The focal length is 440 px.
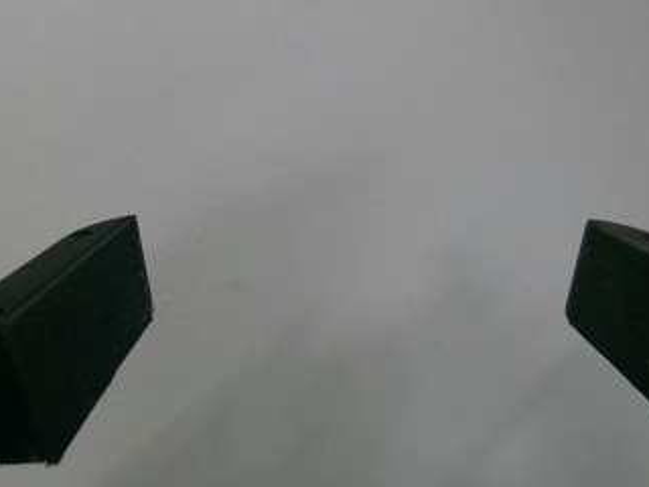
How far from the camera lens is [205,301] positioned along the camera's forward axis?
146 mm

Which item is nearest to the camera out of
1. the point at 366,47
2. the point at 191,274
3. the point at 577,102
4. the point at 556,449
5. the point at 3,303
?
the point at 3,303

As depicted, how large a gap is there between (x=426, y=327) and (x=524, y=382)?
1.26 inches

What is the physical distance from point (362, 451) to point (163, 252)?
3.68 inches

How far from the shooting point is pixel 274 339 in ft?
0.455

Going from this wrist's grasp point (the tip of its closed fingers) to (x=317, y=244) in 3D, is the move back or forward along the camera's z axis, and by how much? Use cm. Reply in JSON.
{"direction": "forward", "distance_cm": 4.4}

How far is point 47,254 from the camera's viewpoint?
7.6cm

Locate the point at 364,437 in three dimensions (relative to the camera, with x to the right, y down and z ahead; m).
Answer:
(0.011, 0.055, 0.123)

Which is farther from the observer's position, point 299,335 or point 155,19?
point 155,19

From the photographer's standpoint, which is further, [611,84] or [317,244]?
[611,84]

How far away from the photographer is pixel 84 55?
0.215 meters

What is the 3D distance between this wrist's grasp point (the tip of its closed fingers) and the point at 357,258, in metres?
0.041

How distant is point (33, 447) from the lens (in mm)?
63

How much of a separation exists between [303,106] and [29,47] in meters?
0.146

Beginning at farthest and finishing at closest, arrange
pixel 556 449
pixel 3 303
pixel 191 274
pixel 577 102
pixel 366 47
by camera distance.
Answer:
1. pixel 366 47
2. pixel 577 102
3. pixel 191 274
4. pixel 556 449
5. pixel 3 303

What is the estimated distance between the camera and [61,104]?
19.8 centimetres

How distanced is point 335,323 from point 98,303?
79mm

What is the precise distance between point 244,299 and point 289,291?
0.049 ft

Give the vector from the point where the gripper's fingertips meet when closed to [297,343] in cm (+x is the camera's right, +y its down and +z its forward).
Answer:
(-2.0, 2.9, 2.6)

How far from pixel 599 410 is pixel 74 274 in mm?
137

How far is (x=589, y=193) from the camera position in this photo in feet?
0.532

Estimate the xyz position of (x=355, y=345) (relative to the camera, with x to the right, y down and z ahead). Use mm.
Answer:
(10, 32, 137)

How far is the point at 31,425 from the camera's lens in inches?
2.44

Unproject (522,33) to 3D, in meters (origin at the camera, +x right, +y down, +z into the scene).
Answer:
(0.097, -0.103, 0.213)

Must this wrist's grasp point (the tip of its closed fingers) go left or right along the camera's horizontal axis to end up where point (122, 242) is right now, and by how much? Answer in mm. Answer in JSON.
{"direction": "left", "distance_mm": 50}

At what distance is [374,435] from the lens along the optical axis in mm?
123

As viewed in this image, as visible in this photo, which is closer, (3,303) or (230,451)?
(3,303)
